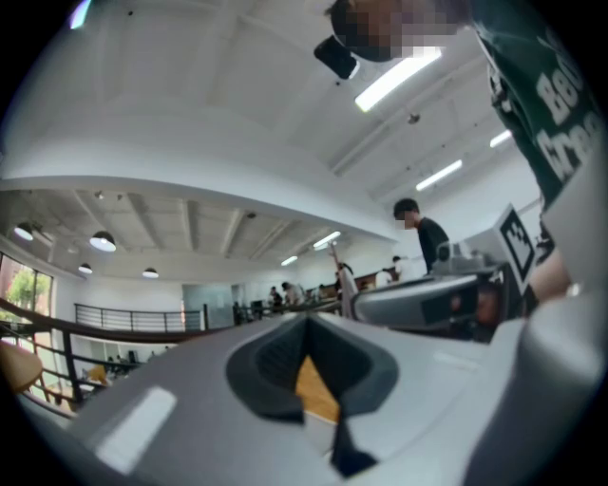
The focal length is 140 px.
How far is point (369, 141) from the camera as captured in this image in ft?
7.759

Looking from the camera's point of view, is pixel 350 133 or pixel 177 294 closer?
pixel 350 133

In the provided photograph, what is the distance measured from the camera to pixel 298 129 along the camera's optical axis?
2.097 m

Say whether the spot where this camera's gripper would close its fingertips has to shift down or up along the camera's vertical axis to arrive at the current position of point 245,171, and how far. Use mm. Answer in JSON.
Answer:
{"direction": "up", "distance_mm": 876}

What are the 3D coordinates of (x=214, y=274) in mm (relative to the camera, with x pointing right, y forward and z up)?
(-3707, 5273, -1311)

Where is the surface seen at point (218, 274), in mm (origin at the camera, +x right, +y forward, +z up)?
(-3553, 5393, -1326)

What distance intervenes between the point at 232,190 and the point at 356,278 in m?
5.365

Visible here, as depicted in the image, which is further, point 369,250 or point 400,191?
point 369,250

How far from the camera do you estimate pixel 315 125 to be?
81.45 inches

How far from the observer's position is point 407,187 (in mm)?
3309

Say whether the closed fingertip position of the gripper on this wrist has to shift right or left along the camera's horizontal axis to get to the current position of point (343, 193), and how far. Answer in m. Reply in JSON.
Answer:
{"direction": "right", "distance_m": 0.787}

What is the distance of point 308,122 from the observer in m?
2.004

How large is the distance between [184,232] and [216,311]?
147.55 inches

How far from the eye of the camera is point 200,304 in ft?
16.817

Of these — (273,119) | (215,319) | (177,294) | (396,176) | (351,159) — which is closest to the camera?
(273,119)

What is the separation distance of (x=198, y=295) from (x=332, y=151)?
23.383 feet

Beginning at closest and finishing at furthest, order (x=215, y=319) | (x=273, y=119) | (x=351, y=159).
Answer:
(x=273, y=119)
(x=351, y=159)
(x=215, y=319)

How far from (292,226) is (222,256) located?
3.578 meters

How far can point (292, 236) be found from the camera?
531.3cm

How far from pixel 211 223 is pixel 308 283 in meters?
4.321

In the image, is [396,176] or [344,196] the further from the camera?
[396,176]

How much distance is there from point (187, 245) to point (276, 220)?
373.3 centimetres

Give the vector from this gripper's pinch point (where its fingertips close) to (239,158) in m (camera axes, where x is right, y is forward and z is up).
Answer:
(-0.778, 1.378, 1.062)

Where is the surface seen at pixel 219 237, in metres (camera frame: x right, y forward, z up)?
(-3.100, 4.827, 0.195)

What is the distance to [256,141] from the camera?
5.799 feet

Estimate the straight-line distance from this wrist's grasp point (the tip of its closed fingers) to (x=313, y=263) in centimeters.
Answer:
601.6

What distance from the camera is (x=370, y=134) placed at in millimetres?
2122
